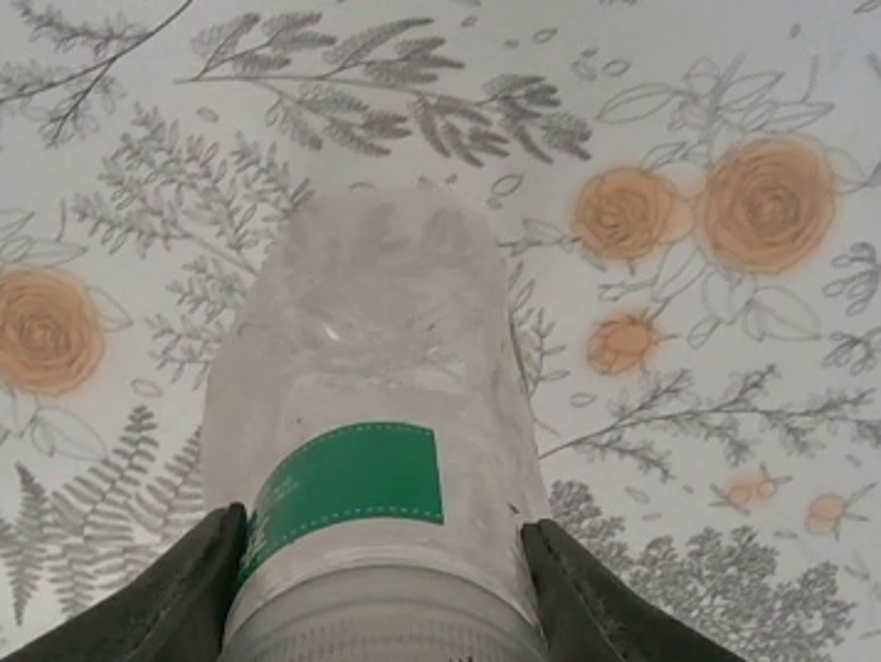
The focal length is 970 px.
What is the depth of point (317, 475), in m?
0.132
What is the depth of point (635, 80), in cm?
26.2
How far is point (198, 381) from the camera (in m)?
0.296
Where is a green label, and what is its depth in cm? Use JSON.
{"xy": [344, 490], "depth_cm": 12.6}
